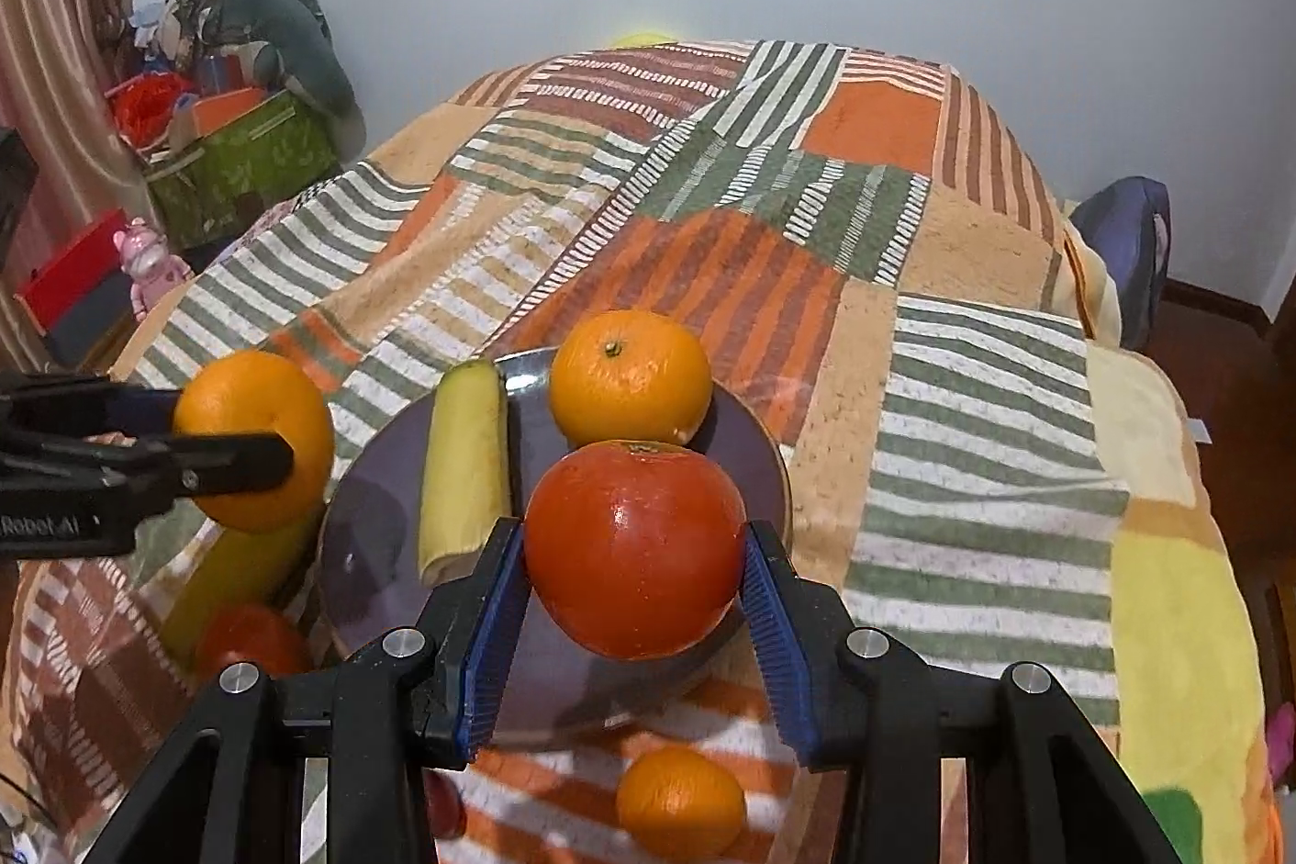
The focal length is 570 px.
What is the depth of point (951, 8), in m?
0.87
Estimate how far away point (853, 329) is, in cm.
28.6
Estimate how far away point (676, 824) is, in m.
0.12
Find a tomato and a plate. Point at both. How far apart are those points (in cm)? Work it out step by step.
Tomato: at (633, 533), depth ~ 9.4 cm
Plate: at (566, 690), depth ~ 16.4 cm
Difference across the image ~ 7.4 cm
Depth difference = 16.4 - 9.4 = 7.0 cm
Distance = sqrt(difference across the image**2 + depth difference**2) = sqrt(7.4**2 + 7.0**2) = 10.2 cm
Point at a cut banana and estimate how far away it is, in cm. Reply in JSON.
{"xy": [464, 476], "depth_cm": 20.7}
